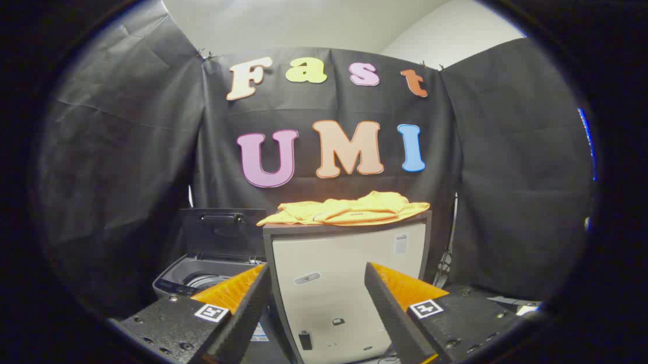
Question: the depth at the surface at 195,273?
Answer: Around 53.1 cm.

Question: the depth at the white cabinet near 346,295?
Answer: Around 36.7 cm.

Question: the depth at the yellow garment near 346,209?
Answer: Around 42.6 cm.

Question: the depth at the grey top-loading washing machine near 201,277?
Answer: Around 52.8 cm.

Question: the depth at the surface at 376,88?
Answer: Around 92.5 cm.

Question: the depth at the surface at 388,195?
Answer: Around 51.2 cm.

